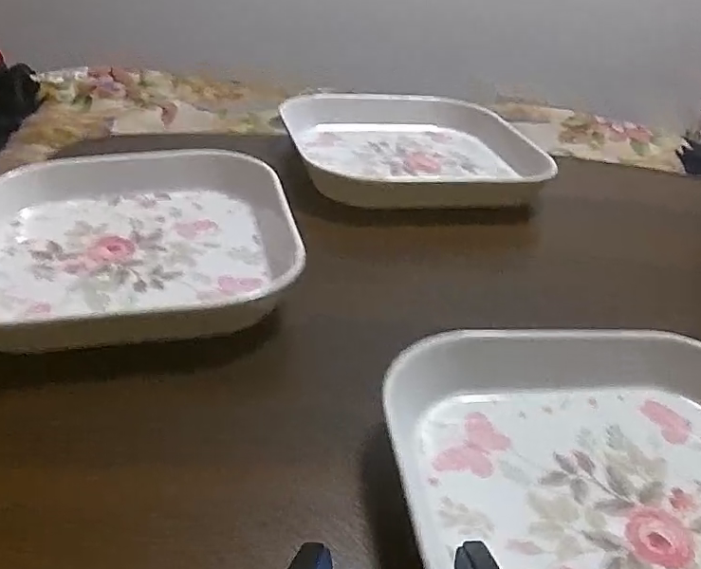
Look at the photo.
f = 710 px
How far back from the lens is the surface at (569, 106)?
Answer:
About 225.7 centimeters
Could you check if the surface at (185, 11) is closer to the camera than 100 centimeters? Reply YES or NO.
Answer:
NO
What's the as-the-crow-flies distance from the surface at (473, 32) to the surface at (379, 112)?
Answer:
About 181.8 centimeters
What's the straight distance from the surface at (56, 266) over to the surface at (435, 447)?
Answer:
About 18.9 centimeters
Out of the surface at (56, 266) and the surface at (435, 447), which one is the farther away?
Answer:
The surface at (56, 266)
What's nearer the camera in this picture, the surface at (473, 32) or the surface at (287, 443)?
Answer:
The surface at (287, 443)
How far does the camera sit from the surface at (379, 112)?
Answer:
About 48.4 centimeters
